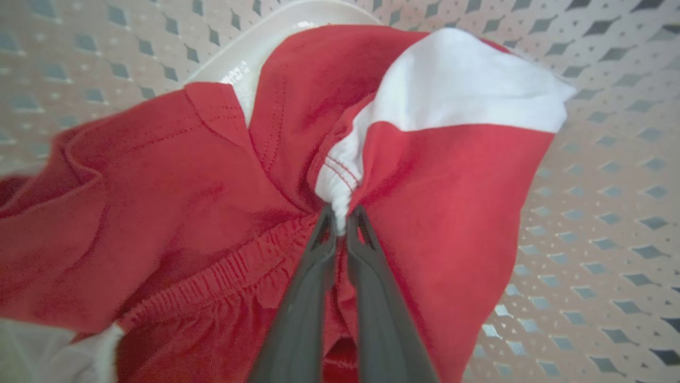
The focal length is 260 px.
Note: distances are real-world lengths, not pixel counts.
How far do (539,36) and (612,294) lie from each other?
11.9cm

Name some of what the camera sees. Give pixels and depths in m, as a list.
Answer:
- perforated basket wall (611, 213): 0.118 m

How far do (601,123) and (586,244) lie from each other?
5.9 cm

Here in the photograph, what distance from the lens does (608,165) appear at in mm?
119

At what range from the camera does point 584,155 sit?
0.416 feet

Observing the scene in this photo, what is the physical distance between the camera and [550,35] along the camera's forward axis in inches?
4.21

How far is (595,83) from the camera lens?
0.109 metres

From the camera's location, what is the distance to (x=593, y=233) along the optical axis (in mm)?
122

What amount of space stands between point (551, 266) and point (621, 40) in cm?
10.6

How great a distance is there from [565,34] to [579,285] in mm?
115

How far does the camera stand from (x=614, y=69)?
10.1 cm

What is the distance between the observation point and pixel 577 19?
0.098 metres

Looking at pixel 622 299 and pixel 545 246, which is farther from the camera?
pixel 545 246

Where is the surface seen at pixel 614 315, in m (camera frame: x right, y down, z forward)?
(0.117, 0.049, 0.103)

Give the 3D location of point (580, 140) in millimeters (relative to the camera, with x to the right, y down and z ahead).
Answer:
(121, -31, 126)

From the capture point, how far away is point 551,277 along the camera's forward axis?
0.427 ft
